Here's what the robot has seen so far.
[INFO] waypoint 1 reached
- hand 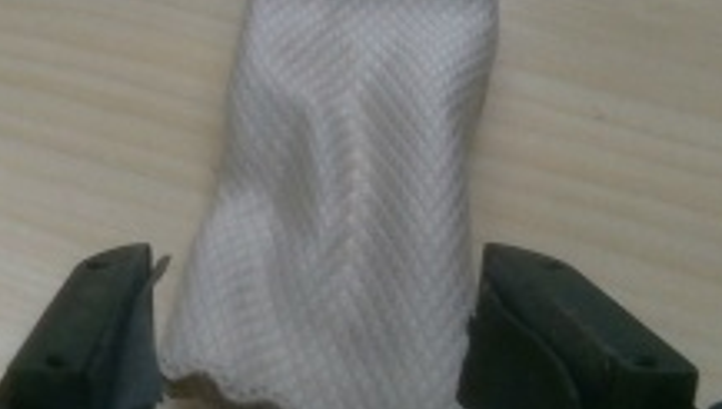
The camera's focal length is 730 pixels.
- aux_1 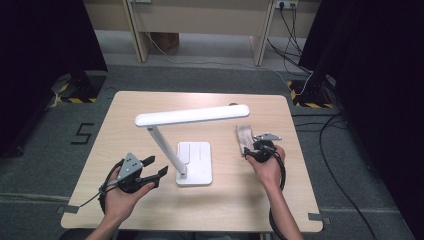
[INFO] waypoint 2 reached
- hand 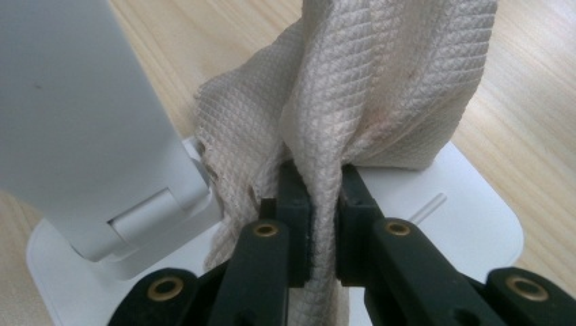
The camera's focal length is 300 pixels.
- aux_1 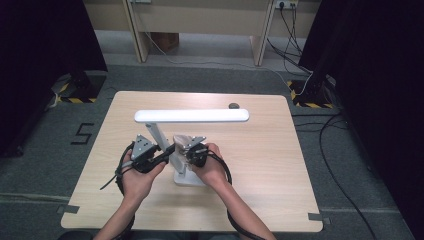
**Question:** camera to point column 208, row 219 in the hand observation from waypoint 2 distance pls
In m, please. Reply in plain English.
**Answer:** Somewhere near 0.107 m.

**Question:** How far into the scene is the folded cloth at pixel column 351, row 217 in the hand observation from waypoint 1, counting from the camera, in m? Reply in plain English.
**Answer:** Approximately 0.150 m.

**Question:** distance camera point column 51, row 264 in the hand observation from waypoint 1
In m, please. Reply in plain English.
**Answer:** Close to 0.157 m.

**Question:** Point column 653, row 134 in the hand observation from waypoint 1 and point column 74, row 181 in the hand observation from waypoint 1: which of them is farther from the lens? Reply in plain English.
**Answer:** Farther: point column 653, row 134 in the hand observation from waypoint 1

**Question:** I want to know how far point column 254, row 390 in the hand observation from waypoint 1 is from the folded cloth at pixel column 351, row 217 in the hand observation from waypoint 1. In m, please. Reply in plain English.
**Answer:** roughly 0.041 m

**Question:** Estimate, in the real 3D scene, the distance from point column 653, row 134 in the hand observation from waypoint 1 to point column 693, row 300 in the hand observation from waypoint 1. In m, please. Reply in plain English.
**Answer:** Around 0.048 m, point to point.

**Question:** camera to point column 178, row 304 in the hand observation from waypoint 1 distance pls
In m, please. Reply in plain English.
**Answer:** Looks like 0.142 m.

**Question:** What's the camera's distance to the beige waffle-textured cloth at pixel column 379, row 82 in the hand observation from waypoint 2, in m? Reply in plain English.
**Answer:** 0.084 m from the camera.

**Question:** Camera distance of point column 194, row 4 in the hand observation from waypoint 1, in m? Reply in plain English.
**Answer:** The camera is 0.209 m from point column 194, row 4 in the hand observation from waypoint 1.

